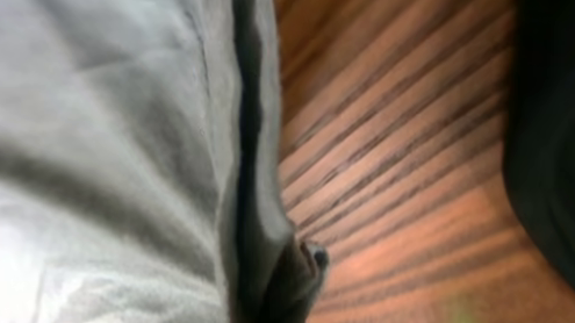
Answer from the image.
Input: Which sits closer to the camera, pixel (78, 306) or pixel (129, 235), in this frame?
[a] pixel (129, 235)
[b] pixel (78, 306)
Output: a
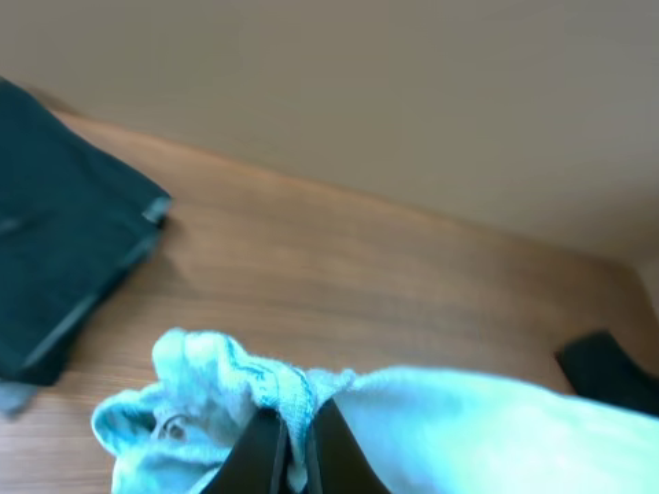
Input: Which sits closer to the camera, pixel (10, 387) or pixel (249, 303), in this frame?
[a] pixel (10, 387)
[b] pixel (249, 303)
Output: a
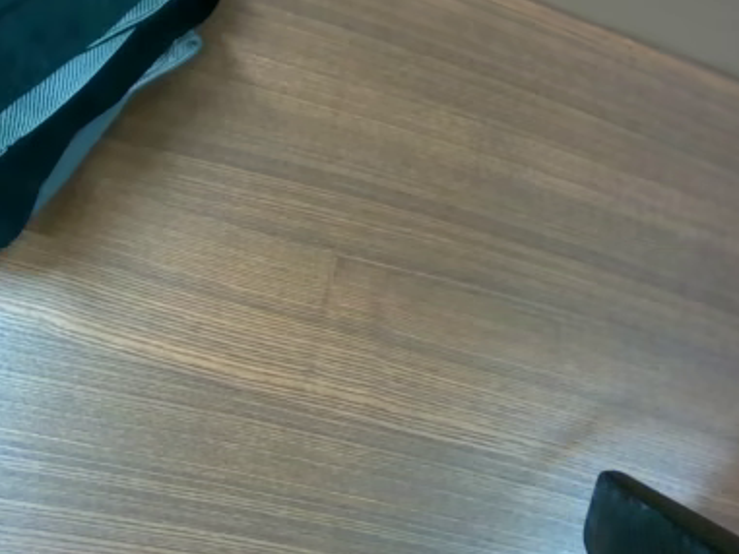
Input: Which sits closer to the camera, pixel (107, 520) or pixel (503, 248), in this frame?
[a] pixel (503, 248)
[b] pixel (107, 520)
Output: b
